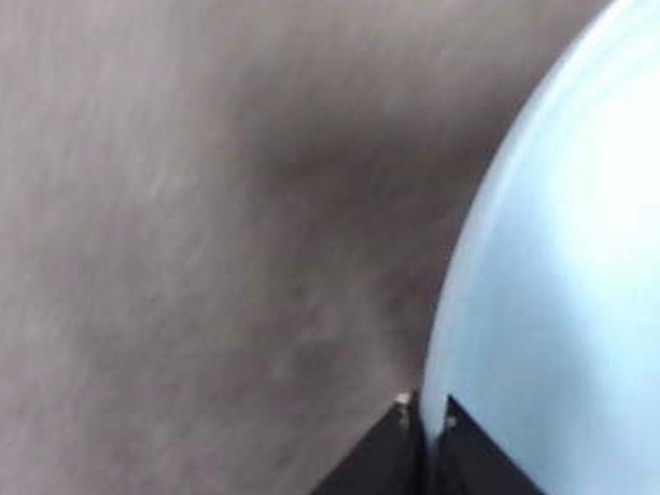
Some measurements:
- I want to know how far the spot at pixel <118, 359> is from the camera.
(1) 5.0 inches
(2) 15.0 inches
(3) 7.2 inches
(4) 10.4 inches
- 4
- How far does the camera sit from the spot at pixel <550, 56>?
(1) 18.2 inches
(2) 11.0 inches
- 2
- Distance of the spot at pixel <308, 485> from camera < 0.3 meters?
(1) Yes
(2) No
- 1
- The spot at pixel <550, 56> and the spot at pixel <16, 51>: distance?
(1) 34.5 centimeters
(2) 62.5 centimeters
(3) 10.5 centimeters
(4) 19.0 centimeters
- 4
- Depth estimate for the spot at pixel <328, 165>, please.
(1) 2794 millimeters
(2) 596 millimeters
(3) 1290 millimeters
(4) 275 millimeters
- 4
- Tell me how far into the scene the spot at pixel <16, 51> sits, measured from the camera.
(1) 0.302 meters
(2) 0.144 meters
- 1
